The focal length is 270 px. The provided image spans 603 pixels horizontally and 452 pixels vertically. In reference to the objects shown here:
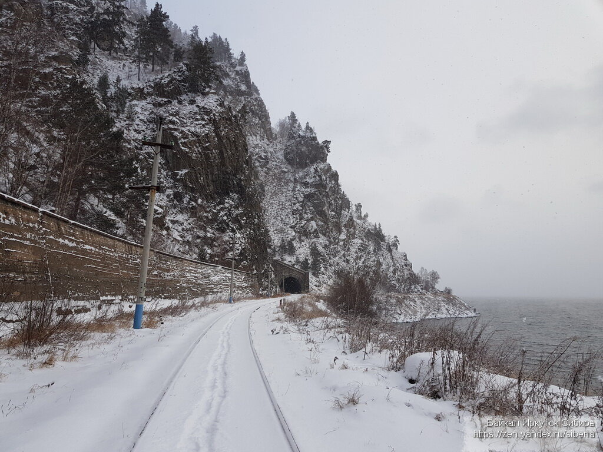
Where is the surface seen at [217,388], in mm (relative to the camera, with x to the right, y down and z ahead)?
(-1266, 2456, 4043)

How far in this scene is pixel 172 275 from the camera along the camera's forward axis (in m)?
18.3

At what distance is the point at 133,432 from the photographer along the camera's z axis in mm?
2707

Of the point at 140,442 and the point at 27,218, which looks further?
the point at 27,218

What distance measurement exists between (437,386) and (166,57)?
244ft

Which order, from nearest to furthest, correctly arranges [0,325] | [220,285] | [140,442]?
[140,442], [0,325], [220,285]

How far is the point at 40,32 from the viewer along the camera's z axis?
9.51 meters

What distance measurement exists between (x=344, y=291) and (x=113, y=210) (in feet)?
71.6

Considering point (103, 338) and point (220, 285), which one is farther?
point (220, 285)

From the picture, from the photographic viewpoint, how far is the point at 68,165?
17.9 meters

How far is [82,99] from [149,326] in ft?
65.0

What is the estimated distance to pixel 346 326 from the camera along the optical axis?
10180 mm

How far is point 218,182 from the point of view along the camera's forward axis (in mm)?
41031

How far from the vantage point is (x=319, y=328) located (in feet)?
33.9

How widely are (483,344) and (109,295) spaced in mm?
13520

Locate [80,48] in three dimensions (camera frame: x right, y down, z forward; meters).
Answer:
(-34.91, -28.11, 42.44)

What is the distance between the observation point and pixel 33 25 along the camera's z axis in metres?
9.39

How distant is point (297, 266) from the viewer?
6322 cm

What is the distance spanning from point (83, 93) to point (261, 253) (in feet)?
102

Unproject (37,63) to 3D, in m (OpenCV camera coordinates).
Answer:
(-9.70, -5.97, 9.87)

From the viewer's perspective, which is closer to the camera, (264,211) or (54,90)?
(54,90)

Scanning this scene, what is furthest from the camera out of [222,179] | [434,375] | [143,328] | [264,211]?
[264,211]

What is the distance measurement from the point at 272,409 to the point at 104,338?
5.87 m
